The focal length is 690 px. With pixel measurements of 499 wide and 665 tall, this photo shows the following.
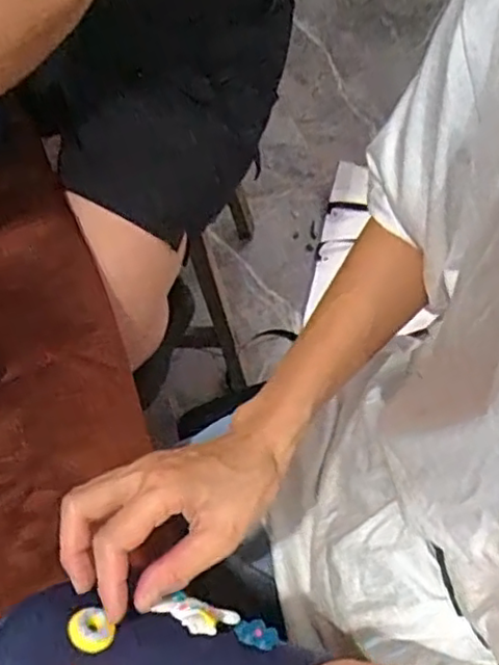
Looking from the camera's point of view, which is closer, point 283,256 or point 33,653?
point 33,653

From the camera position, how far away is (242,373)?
1265 mm

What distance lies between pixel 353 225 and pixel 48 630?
123.9 centimetres

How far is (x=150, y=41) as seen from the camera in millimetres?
645

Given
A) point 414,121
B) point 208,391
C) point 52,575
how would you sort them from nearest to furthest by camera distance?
point 414,121
point 52,575
point 208,391

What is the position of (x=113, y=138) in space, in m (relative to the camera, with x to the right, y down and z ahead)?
(-0.135, -0.192, 0.698)

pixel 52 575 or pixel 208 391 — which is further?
pixel 208 391

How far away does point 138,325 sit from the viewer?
67.6 centimetres

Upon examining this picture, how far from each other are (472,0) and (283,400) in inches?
9.05

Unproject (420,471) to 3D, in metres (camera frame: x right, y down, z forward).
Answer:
(0.090, 0.073, 0.359)

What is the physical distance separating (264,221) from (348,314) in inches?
40.57

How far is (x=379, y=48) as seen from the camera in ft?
5.840

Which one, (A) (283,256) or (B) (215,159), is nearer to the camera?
(B) (215,159)

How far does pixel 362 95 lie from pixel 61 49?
1.184 meters

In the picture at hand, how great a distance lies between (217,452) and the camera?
0.391 m

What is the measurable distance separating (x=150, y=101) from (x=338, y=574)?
0.476 meters

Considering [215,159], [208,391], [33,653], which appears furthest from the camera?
[208,391]

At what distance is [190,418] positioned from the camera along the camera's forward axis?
754mm

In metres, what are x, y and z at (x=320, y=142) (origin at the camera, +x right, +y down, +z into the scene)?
(0.163, -0.432, 1.612)

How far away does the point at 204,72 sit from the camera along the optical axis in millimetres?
697

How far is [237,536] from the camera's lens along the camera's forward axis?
14.86 inches

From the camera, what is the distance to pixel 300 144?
5.264 ft

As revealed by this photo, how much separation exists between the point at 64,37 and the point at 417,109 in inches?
13.12
